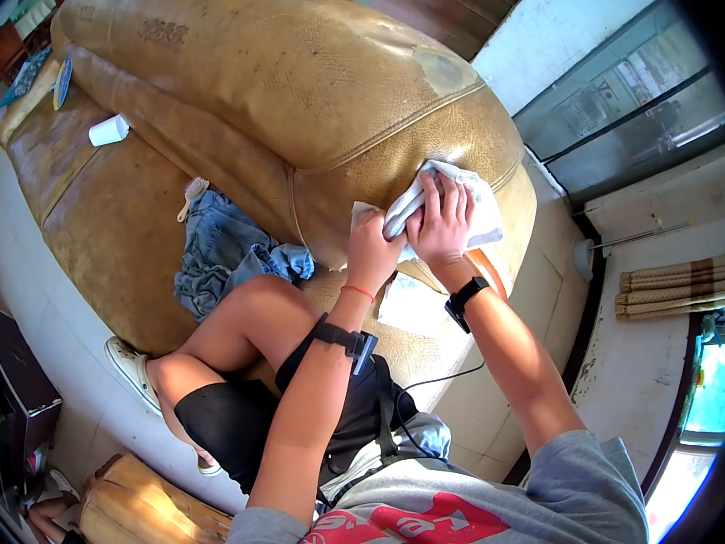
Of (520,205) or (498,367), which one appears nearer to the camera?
(498,367)

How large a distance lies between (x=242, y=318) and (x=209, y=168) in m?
0.438

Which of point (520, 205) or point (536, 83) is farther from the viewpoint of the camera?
point (536, 83)

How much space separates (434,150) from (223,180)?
1.726 feet

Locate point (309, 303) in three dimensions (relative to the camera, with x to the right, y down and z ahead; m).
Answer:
(-0.091, 0.055, 0.478)

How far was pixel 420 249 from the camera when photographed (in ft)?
1.408

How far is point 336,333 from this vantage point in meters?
0.354

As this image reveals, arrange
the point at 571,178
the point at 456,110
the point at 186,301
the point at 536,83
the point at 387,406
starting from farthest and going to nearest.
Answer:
the point at 571,178
the point at 536,83
the point at 186,301
the point at 387,406
the point at 456,110

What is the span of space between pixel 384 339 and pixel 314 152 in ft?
1.395

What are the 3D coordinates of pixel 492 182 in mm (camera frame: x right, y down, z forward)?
(231, -155, 431)

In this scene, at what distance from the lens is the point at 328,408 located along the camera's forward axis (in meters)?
0.337

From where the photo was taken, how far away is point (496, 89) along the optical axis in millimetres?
1157

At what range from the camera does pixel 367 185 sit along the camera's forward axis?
1.392 ft

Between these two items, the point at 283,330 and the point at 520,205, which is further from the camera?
the point at 520,205

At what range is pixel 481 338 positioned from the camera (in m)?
0.373

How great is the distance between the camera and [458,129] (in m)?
0.386

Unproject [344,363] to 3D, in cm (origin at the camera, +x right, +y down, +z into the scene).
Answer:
(-2.3, 12.4, 36.0)

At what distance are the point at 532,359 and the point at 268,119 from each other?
55.8 centimetres

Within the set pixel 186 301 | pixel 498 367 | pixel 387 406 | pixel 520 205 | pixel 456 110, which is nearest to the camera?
pixel 498 367

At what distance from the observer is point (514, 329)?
13.33 inches

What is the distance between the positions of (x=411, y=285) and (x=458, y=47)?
2.199m

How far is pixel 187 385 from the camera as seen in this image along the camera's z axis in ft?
1.360

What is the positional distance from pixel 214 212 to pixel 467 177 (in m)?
0.619
